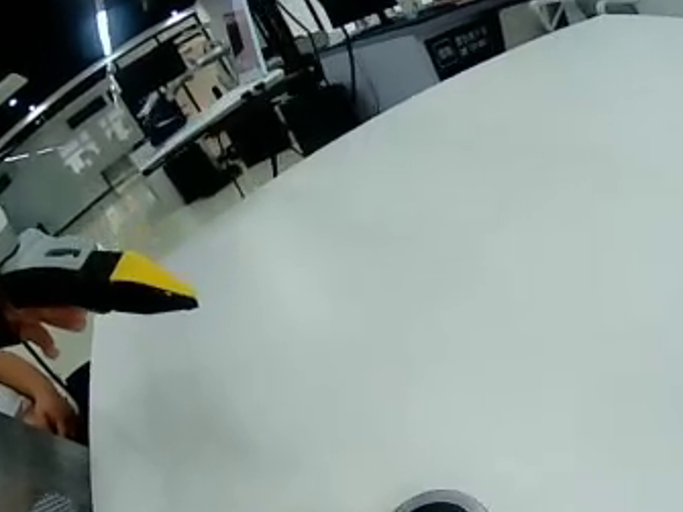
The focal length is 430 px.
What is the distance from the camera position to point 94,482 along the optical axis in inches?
9.08

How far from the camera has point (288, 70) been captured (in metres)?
0.698

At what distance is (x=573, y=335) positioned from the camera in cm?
17.7

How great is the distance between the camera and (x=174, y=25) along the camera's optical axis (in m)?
4.363

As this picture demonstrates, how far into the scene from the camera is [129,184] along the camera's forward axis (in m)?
4.362

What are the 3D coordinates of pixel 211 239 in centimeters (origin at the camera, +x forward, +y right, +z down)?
(49.0, -15.2, -2.2)

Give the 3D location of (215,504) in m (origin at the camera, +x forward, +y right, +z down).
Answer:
(0.181, -0.064, 0.122)

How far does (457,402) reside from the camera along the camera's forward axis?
0.580 ft

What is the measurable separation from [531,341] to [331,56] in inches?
99.55

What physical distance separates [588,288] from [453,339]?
0.076 m

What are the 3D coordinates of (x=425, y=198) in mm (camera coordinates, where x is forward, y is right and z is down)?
(342, 67, -47)

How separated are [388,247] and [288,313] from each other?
0.084 metres

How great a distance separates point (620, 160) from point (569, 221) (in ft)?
0.303

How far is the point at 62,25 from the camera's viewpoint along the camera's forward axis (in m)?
3.460

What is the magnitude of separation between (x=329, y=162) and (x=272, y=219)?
123 mm

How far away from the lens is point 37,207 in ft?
14.417

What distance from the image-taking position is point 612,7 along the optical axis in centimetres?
140.4

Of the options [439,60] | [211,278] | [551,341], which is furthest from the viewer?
[439,60]

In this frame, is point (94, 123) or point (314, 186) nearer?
point (314, 186)

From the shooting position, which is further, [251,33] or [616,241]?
[251,33]

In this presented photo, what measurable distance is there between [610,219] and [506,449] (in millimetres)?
163

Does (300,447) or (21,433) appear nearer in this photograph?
(300,447)

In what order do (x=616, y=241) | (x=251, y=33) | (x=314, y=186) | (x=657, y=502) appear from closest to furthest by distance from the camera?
(x=657, y=502) < (x=616, y=241) < (x=314, y=186) < (x=251, y=33)
